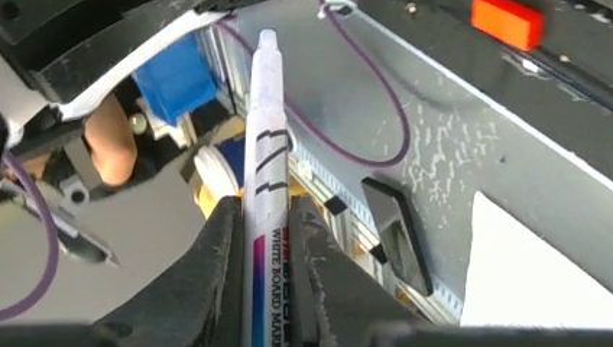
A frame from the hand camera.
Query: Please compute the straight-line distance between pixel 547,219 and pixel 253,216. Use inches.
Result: approximately 19.1in
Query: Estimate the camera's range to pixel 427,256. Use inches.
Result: approximately 31.5in
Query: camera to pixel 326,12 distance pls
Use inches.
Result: approximately 26.5in
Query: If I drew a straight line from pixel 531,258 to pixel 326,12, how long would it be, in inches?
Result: approximately 12.7in
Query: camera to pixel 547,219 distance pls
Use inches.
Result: approximately 21.7in
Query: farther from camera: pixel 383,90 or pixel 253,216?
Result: pixel 383,90
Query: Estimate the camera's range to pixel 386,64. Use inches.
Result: approximately 25.0in
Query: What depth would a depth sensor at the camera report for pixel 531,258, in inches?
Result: approximately 23.7in
